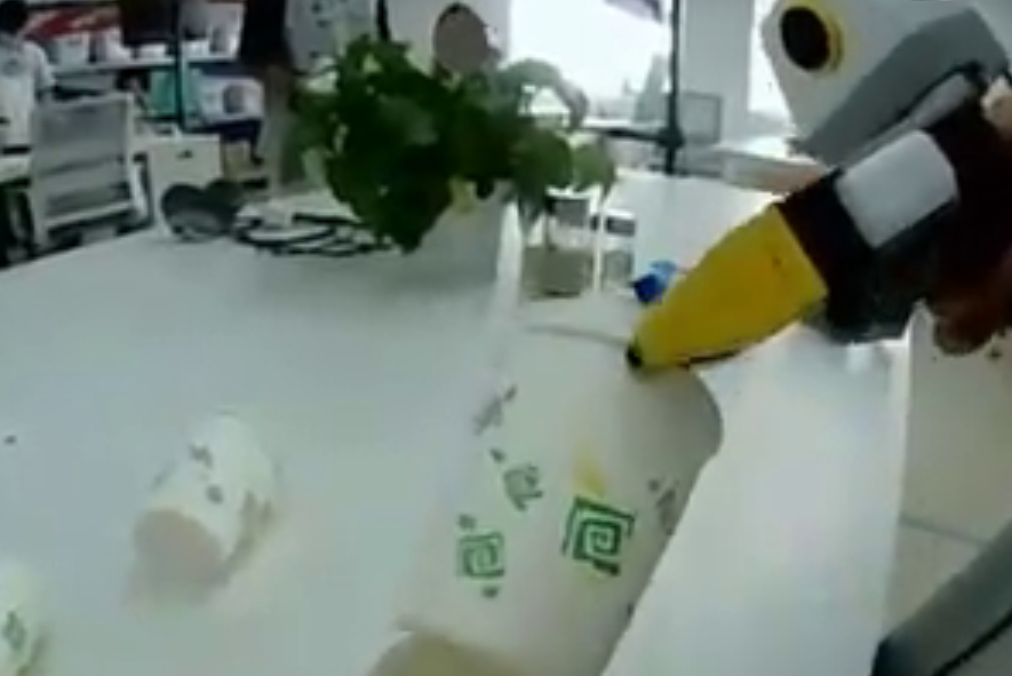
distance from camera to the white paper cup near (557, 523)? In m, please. Approximately 0.166 m.
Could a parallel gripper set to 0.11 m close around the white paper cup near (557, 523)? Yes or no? Yes.
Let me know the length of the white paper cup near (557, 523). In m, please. Approximately 0.076 m.
